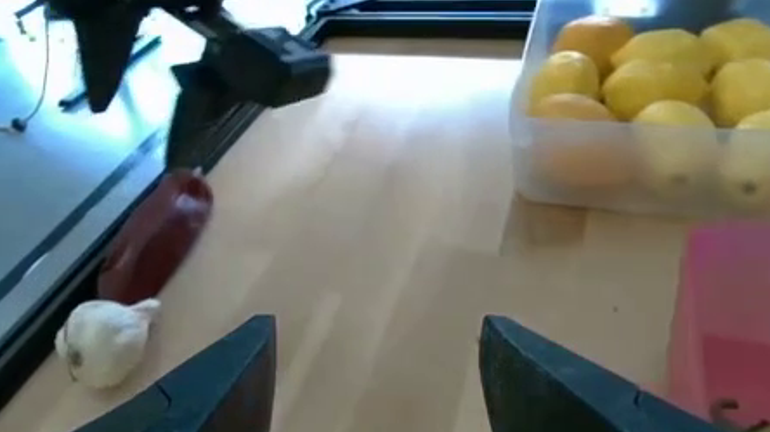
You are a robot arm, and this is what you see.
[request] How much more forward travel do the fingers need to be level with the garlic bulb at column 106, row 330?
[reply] Approximately 6.6 in
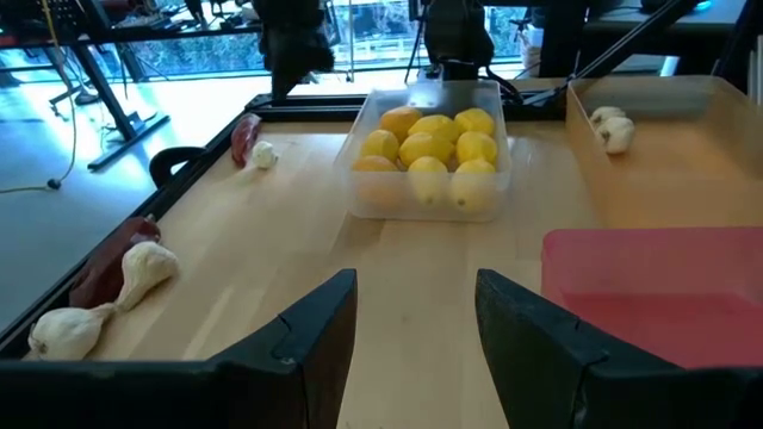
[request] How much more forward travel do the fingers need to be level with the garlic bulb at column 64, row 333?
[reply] Approximately 6.4 in
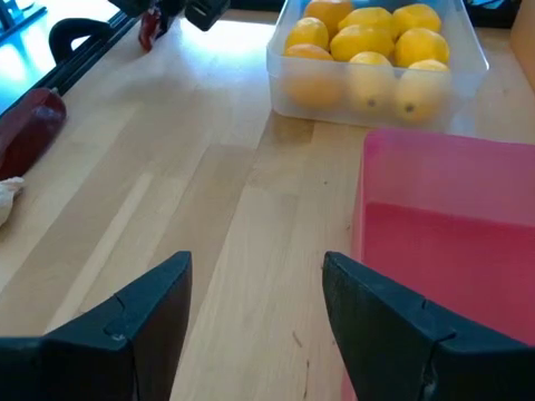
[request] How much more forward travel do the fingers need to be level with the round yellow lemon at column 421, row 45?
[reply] Approximately 12.3 in
